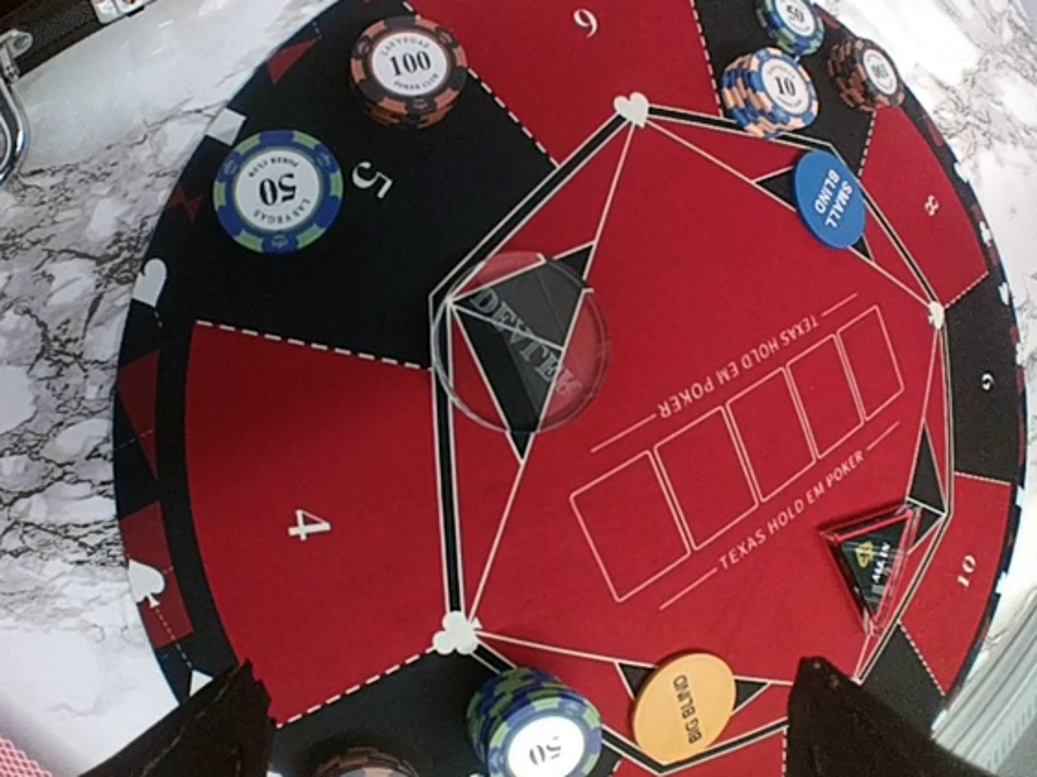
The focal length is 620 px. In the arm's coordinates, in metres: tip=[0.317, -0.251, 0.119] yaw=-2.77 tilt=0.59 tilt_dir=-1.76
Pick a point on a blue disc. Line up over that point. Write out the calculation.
Blue disc: at (831, 203)
Where the gripper would land: (415, 566)
Error right in the image ≈ 0.191 m
Error up in the image ≈ 0.143 m
Image right, in the arm's axes = (cos(yaw), sin(yaw)) = (cos(-2.77), sin(-2.77)) = (-0.932, -0.363)
Image up, in the arm's axes = (-sin(yaw), cos(yaw)) = (0.363, -0.932)
Move = error right × image right + error up × image up = 0.191 × (-0.932, -0.363) + 0.143 × (0.363, -0.932) = (-0.126, -0.203) m
Goal = tip + move = (0.317, -0.251) + (-0.126, -0.203) = (0.191, -0.454) m
Distance to move = √((-0.126)² + (-0.203)²) = 0.239 m
Lined up to begin with (within 0.02 m)? 0.239 ≥ 0.02, so no
